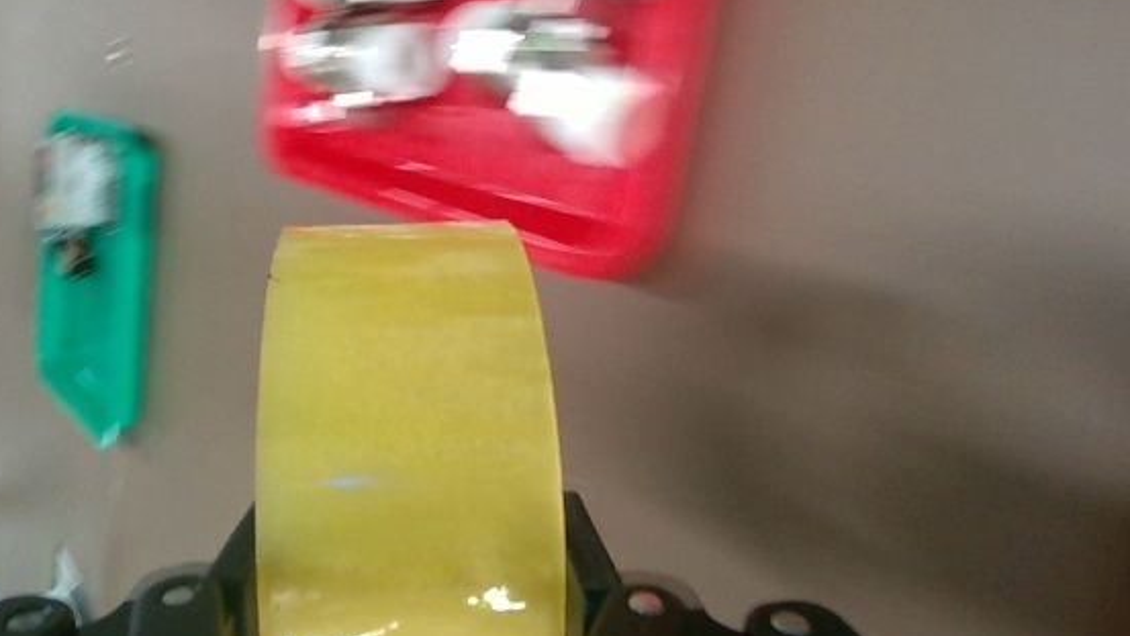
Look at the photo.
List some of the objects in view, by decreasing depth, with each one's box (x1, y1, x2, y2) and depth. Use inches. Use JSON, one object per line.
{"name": "green plastic tray", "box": [37, 112, 159, 448], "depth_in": 35.3}
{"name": "silver white metal cylinder", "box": [282, 20, 448, 102], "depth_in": 17.2}
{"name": "silver white metal cylinder", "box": [441, 0, 664, 168], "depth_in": 13.6}

